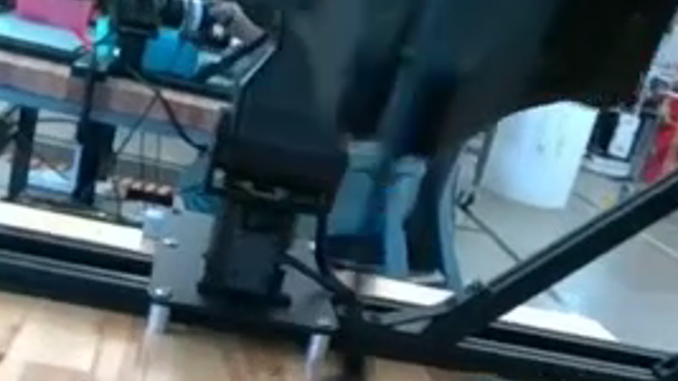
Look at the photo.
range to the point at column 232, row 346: 0.53 metres
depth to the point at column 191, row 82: 1.64 metres
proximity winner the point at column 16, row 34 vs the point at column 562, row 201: The point at column 16, row 34
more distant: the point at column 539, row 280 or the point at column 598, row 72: The point at column 539, row 280
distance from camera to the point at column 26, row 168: 2.66 metres
